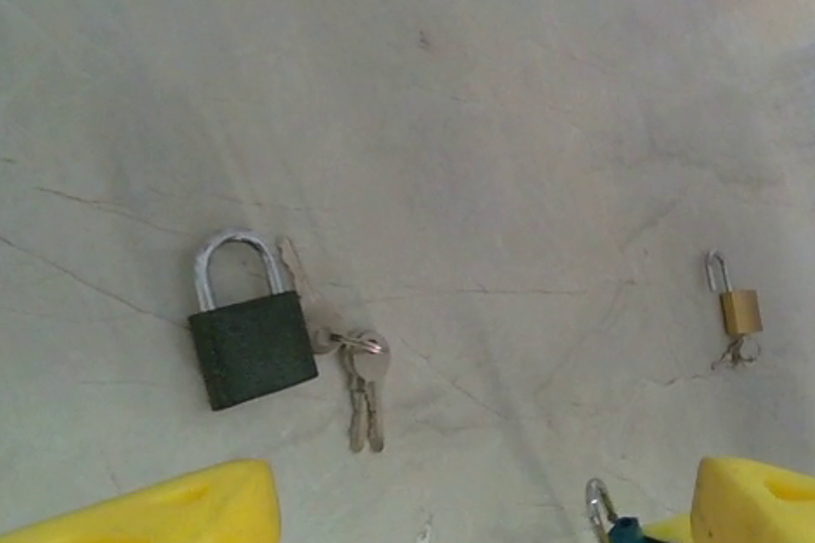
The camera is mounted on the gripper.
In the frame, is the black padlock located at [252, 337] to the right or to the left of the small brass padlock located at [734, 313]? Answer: left
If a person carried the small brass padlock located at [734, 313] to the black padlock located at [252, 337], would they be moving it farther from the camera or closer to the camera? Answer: closer
